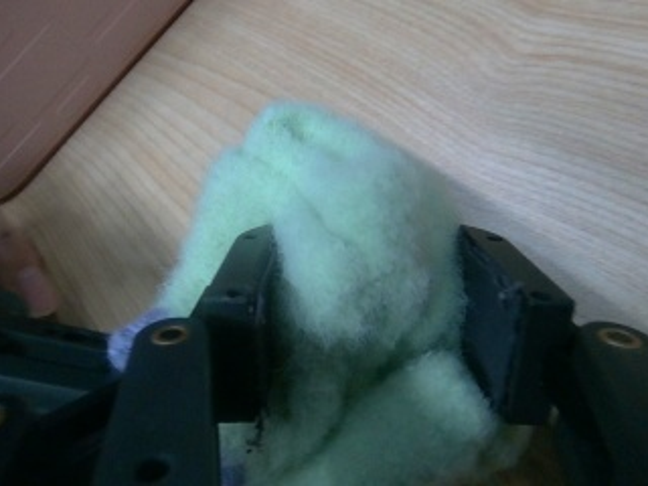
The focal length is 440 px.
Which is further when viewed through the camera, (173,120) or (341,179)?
(173,120)

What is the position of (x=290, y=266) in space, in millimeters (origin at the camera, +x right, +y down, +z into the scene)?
(-6, 4, 84)

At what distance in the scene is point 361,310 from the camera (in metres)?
0.08

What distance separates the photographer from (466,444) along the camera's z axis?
0.239ft

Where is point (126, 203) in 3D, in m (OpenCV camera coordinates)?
(-0.082, -0.016, 0.183)

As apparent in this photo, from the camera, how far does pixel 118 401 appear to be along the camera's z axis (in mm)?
54

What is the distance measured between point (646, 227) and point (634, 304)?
0.02 m

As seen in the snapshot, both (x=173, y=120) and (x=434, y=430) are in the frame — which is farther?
(x=173, y=120)

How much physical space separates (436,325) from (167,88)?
0.18 meters

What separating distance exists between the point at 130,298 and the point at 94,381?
81 mm

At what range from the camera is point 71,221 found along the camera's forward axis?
19.4 centimetres

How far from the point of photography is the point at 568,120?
4.61 inches

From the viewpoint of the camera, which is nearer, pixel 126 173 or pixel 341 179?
pixel 341 179

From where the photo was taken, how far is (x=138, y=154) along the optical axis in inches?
7.60

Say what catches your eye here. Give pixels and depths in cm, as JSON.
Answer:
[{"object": "fluffy green glove", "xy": [355, 294], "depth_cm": 7.8}]

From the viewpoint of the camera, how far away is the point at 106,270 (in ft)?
0.56

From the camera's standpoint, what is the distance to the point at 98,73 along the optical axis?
0.22 m
